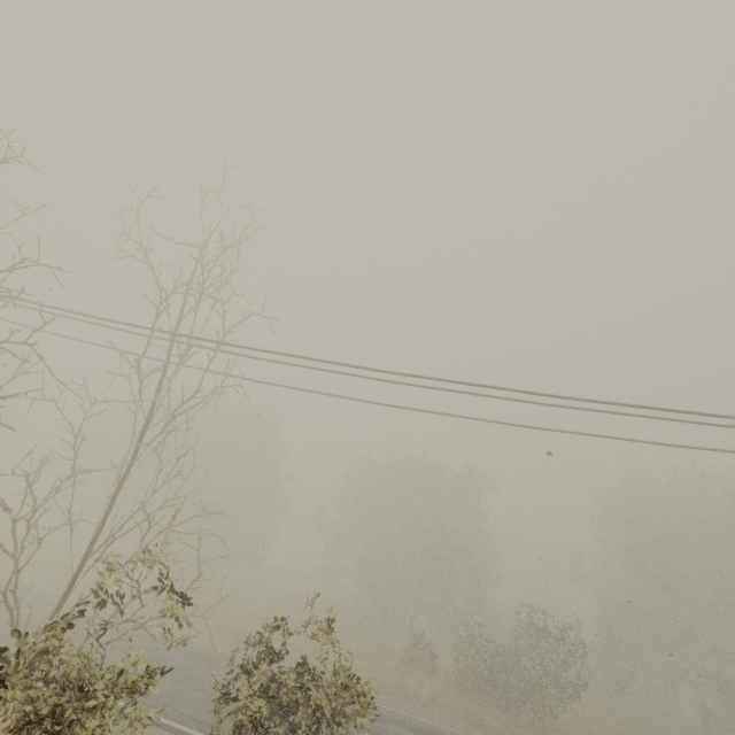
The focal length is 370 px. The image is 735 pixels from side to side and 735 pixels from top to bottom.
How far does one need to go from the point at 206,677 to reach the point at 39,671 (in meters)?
14.4

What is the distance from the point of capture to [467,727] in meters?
17.6

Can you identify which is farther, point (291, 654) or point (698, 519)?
point (698, 519)

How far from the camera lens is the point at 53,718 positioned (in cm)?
400

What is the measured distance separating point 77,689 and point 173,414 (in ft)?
19.3

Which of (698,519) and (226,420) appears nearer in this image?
(698,519)

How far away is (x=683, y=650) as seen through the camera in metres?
23.4

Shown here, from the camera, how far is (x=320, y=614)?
31406 millimetres

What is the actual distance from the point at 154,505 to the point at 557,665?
108 feet

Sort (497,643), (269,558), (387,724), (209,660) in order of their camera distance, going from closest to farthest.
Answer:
(387,724), (209,660), (497,643), (269,558)

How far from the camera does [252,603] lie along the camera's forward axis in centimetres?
2984

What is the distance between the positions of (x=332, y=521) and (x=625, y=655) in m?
26.3

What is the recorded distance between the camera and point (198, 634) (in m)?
20.5

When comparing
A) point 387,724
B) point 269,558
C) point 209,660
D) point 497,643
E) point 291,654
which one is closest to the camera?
point 387,724

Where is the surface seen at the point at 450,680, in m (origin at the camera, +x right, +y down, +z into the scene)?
(5.10, 19.16, 22.50)

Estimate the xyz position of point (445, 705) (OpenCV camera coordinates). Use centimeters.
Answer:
(411, 1795, 1950)

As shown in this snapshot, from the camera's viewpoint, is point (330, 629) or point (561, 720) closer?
point (330, 629)
